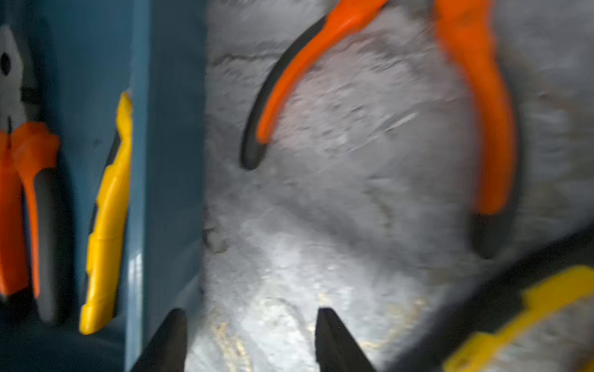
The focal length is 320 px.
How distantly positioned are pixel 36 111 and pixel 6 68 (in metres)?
0.03

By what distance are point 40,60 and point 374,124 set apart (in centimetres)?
19.9

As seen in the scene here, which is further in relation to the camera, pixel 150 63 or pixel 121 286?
pixel 121 286

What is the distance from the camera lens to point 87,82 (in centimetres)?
16.5

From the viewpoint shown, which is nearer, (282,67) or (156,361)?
(156,361)

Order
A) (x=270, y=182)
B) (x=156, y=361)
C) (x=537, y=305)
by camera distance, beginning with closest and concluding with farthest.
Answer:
1. (x=156, y=361)
2. (x=537, y=305)
3. (x=270, y=182)

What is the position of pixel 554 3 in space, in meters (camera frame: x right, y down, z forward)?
(0.095, -0.064, 0.125)

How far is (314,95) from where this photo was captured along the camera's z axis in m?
0.14

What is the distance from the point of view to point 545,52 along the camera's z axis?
127mm

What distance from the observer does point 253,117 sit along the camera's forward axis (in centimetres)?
13.9

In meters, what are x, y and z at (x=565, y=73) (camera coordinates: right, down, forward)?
(0.097, -0.039, 0.127)

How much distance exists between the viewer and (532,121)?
0.426 feet

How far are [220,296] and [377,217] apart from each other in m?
0.08

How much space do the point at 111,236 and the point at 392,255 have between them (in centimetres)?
13.3

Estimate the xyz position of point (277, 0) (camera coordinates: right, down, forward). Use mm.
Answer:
(-9, -82, 142)

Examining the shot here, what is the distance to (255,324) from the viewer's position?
158 millimetres

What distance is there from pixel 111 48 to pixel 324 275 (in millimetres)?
160

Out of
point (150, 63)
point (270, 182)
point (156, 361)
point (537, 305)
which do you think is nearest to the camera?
point (156, 361)

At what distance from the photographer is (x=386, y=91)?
0.451 ft

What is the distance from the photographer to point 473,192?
0.446ft

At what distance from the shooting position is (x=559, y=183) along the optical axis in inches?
5.14

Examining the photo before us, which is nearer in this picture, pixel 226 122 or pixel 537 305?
pixel 537 305
